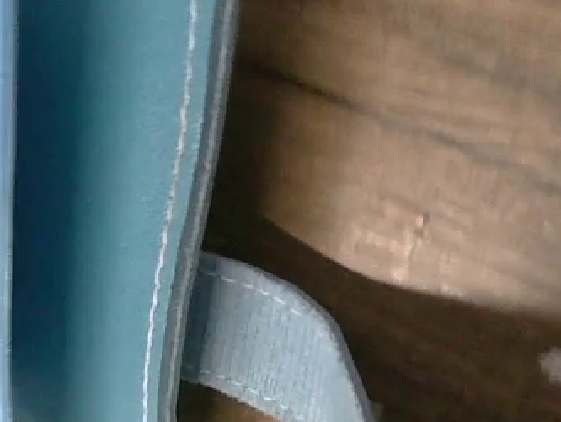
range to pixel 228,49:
0.074m.
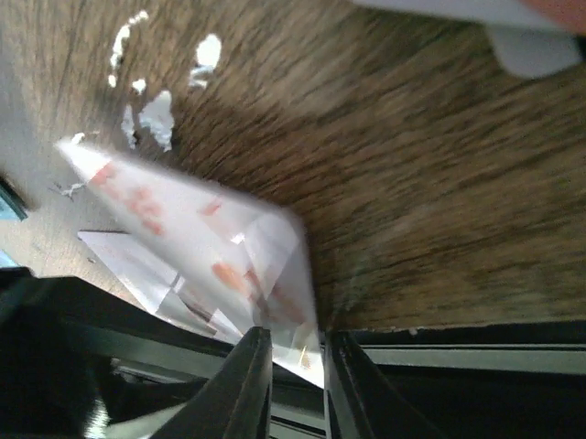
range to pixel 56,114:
0.088m.
